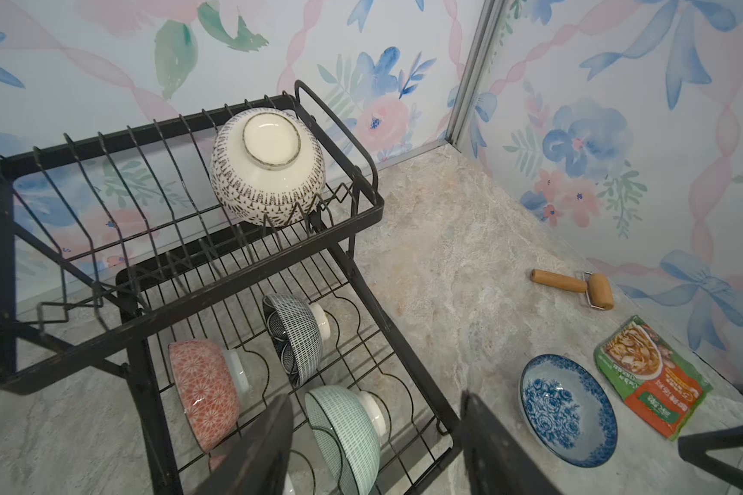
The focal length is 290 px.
**Which way along the left-right axis of the frame is the hand from the white lattice bowl at 268,161?**
Right

**For moving the dish rack at 199,291 to the white lattice bowl at 268,161, state the direction in the image: up or down.**
Up

**To avoid a collision with the dish rack at 199,291, should the gripper sidestep left or right?**
Right

